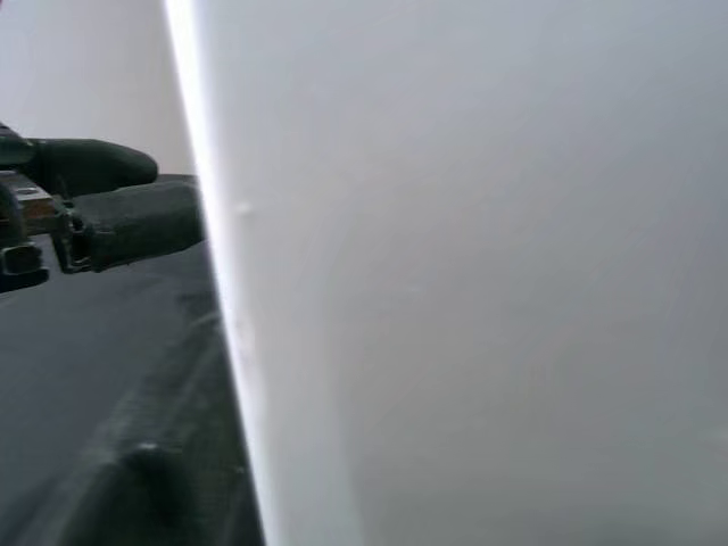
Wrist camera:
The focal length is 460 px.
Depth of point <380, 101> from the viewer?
7.5cm, roughly.
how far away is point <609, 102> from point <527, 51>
Looks like 2.0cm.
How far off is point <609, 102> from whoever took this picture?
About 7.1cm.
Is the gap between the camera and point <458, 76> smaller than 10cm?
yes
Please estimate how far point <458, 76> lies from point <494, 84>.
Estimated: 0.7cm.
